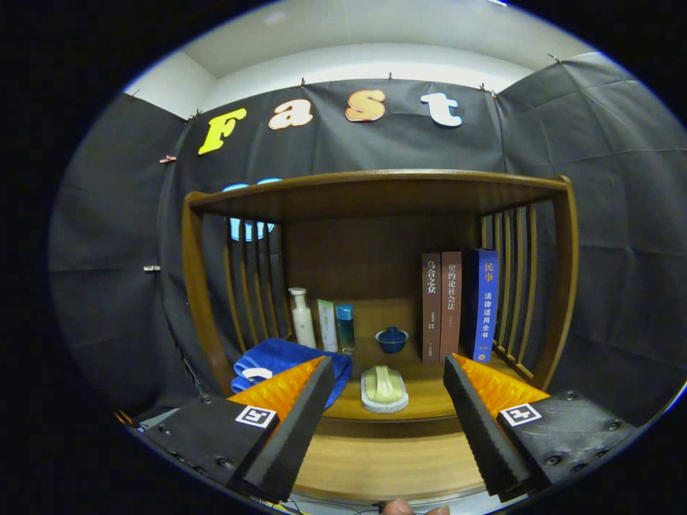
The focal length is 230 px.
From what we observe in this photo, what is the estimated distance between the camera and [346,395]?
1.145 feet

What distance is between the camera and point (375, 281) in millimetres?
609

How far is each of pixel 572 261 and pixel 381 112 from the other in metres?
1.121

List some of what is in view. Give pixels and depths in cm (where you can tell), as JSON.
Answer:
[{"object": "worktop", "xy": [385, 465]}, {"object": "white dish", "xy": [385, 407], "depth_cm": 28.4}]

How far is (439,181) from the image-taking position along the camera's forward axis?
24.8 centimetres

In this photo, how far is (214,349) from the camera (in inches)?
12.46

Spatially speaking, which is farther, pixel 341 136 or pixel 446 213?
pixel 341 136

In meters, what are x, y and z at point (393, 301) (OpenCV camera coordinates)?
(0.130, 0.134, 0.602)

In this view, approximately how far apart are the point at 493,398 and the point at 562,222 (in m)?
0.303

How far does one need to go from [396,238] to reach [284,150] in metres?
0.786

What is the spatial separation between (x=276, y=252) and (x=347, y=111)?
2.923ft

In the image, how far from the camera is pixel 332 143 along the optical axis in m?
0.964

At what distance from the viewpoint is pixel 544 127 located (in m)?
0.591

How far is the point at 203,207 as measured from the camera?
1.044 ft

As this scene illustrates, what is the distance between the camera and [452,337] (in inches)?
16.28

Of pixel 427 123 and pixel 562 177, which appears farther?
pixel 427 123

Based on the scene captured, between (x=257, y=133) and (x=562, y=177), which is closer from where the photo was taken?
(x=562, y=177)

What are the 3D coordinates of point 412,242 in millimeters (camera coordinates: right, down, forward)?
(177, -47, 588)
